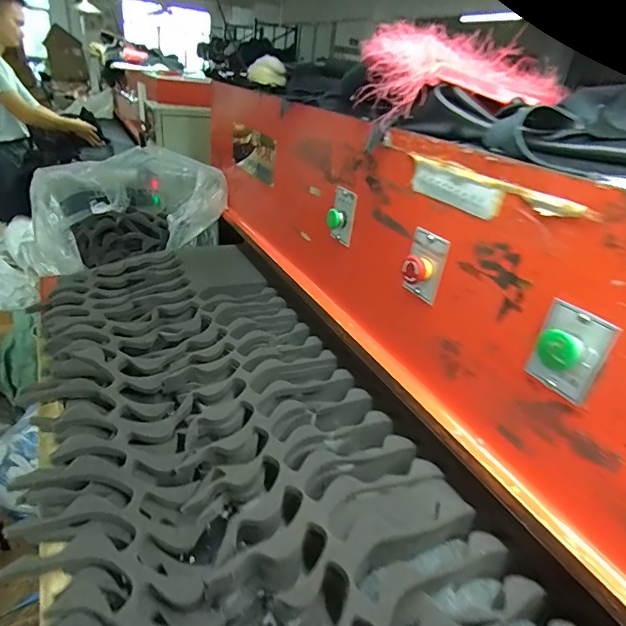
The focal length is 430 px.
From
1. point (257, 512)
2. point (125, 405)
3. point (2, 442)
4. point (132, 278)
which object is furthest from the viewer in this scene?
point (2, 442)

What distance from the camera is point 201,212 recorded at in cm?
120.9

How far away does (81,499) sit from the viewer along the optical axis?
0.502 metres

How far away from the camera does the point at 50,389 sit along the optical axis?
669 mm

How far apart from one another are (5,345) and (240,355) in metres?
1.269

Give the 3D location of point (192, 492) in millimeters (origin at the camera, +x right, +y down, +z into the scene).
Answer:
(-157, 233, 552)

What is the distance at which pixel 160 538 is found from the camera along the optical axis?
0.486 m

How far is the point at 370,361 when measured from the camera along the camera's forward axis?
2.259ft

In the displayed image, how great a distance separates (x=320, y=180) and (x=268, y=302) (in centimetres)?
29.2

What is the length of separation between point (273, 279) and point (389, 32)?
0.551 m

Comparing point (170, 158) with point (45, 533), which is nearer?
point (45, 533)

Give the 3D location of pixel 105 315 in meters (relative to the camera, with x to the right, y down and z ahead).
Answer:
(-0.414, 0.005, 0.845)

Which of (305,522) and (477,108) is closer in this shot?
(305,522)

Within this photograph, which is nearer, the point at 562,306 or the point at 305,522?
the point at 562,306

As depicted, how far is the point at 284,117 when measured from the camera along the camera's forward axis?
2.742 feet

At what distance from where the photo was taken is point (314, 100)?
77.5cm

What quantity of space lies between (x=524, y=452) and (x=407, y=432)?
0.196 meters

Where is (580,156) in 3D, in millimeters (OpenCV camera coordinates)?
(290, -170, 463)

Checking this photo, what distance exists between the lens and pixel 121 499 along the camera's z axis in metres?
0.542

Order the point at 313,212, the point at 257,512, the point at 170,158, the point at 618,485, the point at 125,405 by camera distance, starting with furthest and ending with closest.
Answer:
1. the point at 170,158
2. the point at 313,212
3. the point at 125,405
4. the point at 257,512
5. the point at 618,485

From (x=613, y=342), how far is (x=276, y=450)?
414mm

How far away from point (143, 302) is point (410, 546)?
27.24 inches

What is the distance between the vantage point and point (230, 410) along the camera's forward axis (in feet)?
2.133
